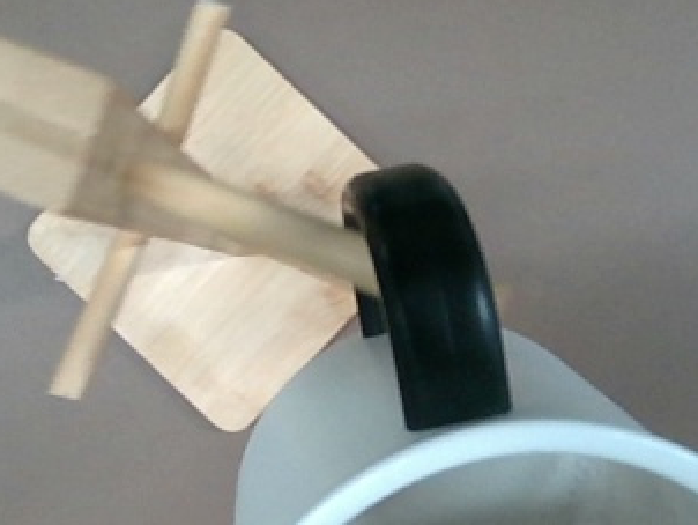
[INFO] lens-to-rack seen at x=169, y=195 distance: 18 cm.
[INFO] point x=652, y=315 distance from lens: 50 cm.
[INFO] point x=620, y=250 range from camera: 50 cm.
[INFO] point x=414, y=375 distance from viewpoint: 12 cm.
[INFO] camera range to point x=676, y=195: 50 cm.
